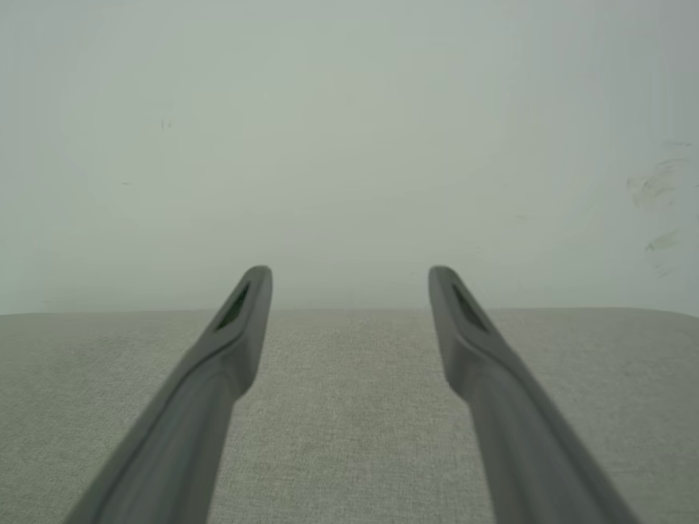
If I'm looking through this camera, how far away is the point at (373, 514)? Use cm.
24.3 cm
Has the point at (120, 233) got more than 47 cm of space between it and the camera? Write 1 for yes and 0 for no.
1
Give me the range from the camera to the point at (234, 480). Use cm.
27.2 cm
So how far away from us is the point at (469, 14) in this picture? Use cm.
51.6 cm
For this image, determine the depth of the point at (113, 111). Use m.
0.630 m
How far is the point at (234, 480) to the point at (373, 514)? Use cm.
10.0 cm
